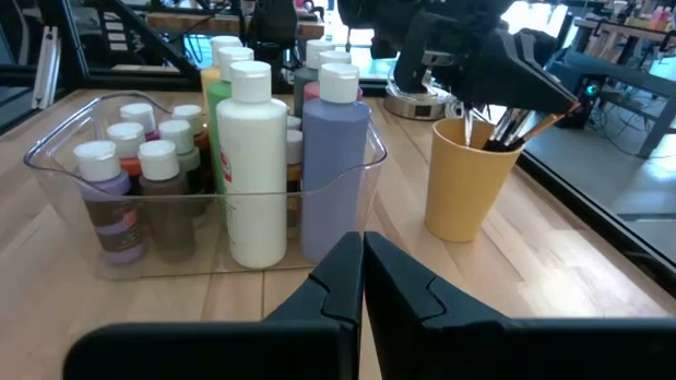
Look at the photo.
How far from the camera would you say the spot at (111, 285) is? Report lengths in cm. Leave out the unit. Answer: 27.9
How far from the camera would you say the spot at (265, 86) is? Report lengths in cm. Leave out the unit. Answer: 23.0
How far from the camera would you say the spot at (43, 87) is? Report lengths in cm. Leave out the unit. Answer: 57.9
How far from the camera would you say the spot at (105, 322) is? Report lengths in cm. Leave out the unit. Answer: 25.0
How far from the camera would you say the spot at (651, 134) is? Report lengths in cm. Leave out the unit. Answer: 274.2
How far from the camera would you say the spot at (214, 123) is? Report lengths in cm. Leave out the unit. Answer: 28.6
